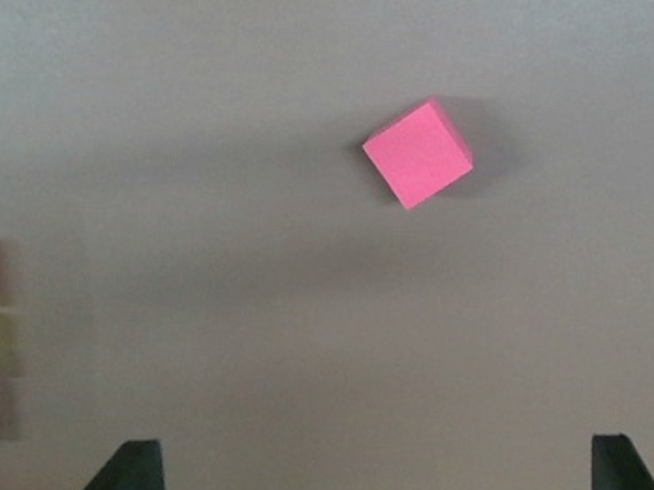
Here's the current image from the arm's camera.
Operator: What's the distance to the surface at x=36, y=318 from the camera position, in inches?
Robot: about 28 inches
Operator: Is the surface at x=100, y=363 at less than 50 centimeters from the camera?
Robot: nope
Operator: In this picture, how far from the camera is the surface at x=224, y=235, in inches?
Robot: about 25 inches
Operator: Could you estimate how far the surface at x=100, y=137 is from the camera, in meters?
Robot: about 0.64 meters
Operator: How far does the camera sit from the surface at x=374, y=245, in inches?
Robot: about 24 inches
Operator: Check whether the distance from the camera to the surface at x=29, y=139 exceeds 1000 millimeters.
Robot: nope
